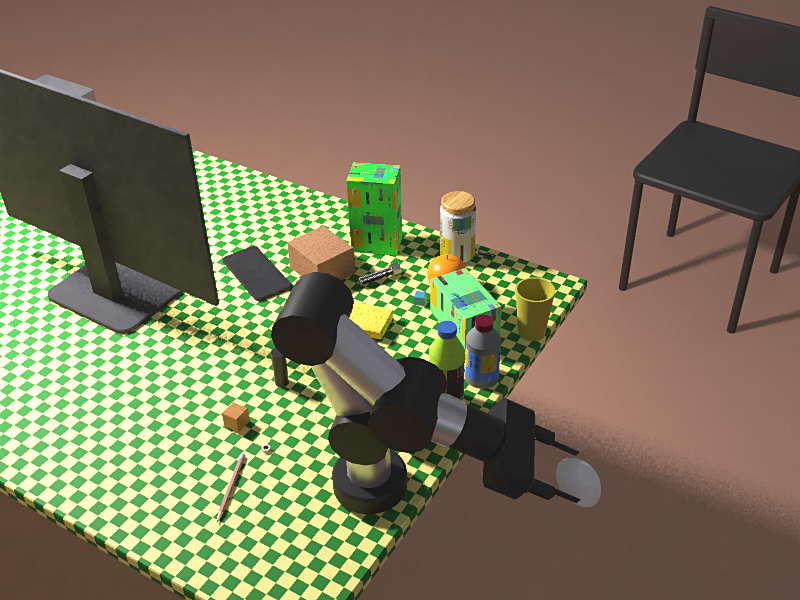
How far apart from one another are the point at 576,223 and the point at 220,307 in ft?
6.768

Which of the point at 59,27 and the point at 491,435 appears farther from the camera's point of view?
the point at 59,27

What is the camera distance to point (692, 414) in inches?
112.63

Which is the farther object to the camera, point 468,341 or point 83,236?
point 83,236

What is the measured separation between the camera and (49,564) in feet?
8.209

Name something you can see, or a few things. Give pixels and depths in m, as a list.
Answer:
- phone [256,273]: 1.902 m
- monitor [106,201]: 1.714 m

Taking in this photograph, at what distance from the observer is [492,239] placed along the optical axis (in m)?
3.558

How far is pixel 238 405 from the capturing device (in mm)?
1594

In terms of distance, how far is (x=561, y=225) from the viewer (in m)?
3.617

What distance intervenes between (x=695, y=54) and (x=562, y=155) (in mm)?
1176

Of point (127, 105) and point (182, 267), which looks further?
point (127, 105)

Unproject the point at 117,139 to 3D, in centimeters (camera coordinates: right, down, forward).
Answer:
(-45.8, -26.0, 159.5)

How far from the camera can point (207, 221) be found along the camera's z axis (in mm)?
2059

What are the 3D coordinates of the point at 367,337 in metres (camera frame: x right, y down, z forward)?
(-0.043, 0.049, 1.289)

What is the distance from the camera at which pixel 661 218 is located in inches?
143.22

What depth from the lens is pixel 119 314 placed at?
1.812m

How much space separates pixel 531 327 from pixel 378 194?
395mm

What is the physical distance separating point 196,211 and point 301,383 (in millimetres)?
339
